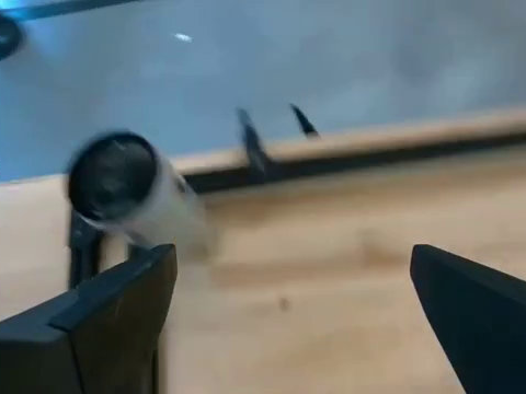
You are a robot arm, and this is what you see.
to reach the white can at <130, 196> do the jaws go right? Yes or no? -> no
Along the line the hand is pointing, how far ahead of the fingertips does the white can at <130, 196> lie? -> 8.5 cm
